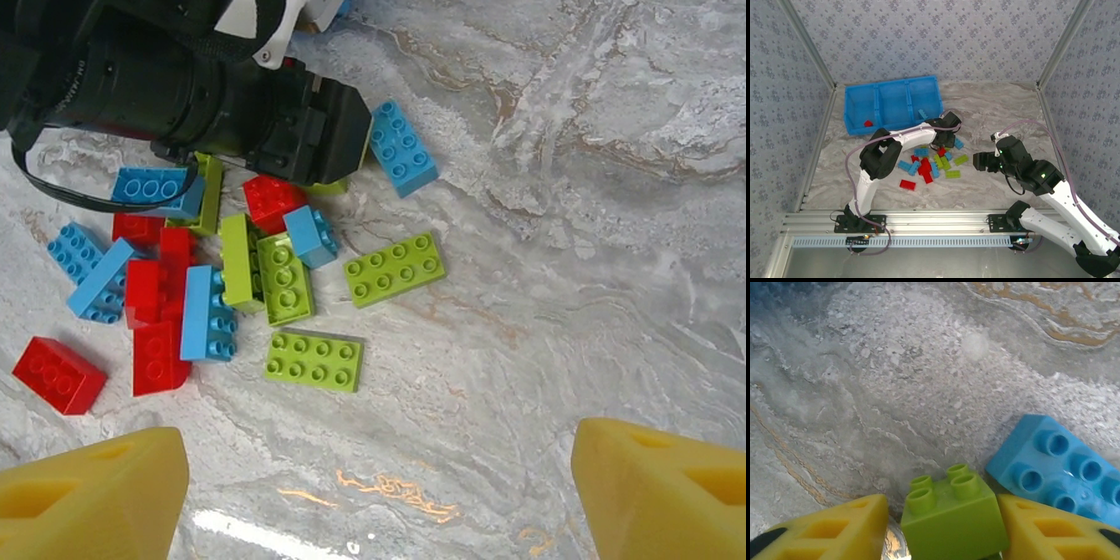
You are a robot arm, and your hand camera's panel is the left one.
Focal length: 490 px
Which way should I jog the tool to line it up with the lone red brick at (59, 374), left or right?
left

How far should I advance the hand so its fingertips are level with the lone red brick at (59, 374)? I need it in inches. No need to be exact.
8

